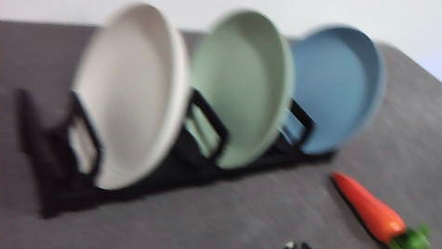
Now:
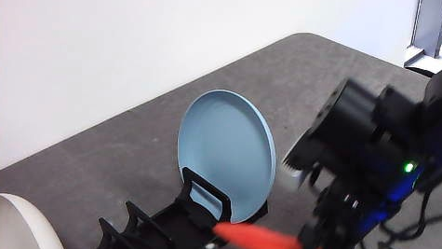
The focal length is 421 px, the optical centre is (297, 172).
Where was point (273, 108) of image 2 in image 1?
hidden
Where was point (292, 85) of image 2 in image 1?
hidden
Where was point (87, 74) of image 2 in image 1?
out of view
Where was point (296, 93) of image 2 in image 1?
hidden
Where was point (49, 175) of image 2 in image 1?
hidden
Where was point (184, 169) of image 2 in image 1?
hidden
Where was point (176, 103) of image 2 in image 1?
hidden
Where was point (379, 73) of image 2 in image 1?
out of view
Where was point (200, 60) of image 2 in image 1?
[298, 21]
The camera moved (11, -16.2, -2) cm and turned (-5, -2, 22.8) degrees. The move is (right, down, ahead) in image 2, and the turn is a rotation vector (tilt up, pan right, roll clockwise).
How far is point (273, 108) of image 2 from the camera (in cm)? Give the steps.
Same point in image 1: hidden, so can't triangulate
Estimated depth ≈ 91.8 cm
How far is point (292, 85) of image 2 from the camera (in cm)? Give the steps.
Same point in image 1: hidden, so can't triangulate
Estimated depth ≈ 99.5 cm
